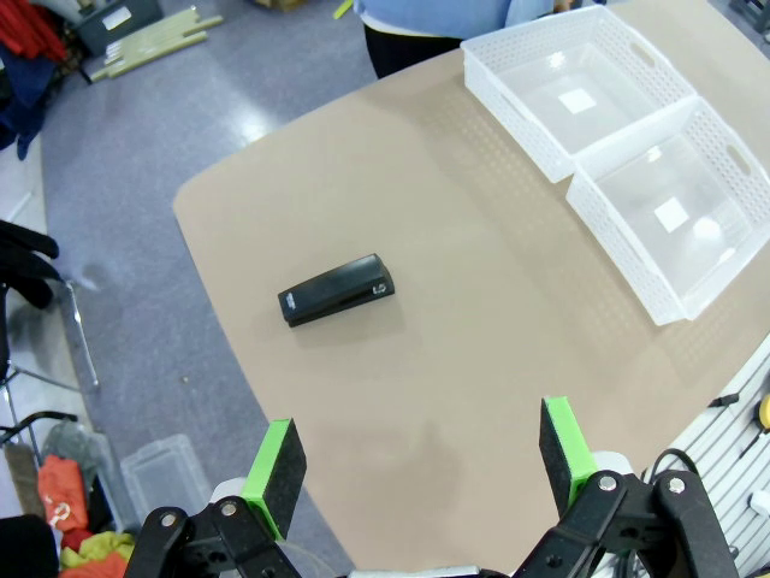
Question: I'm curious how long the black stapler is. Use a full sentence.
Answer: The span of the black stapler along its longest direction is 4.5 in.

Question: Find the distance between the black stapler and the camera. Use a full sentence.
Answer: The camera's distance to the black stapler comes out to 16.8 in.

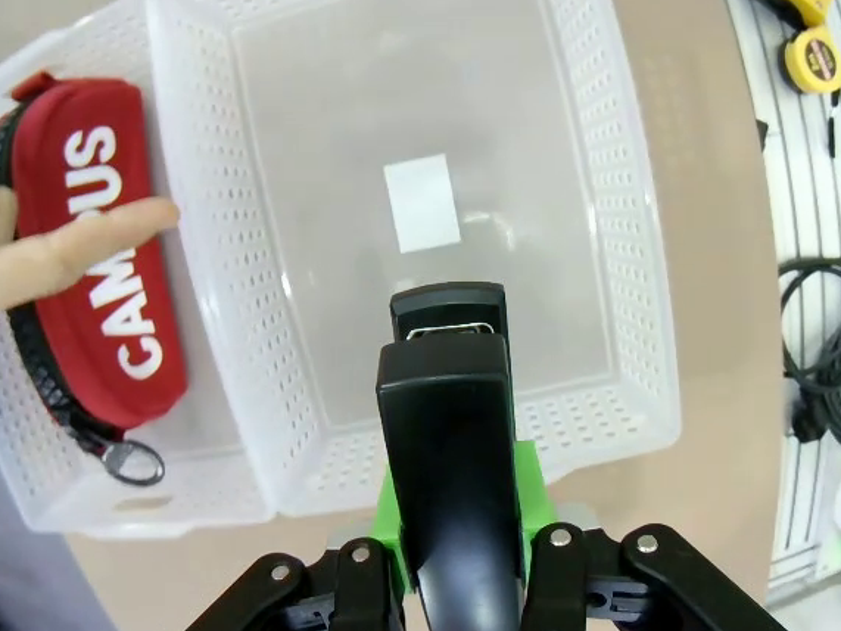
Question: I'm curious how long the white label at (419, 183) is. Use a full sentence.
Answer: The span of the white label at (419, 183) along its longest direction is 2.0 in.

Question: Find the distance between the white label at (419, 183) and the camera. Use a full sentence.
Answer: The camera's distance to the white label at (419, 183) comes out to 11.6 in.

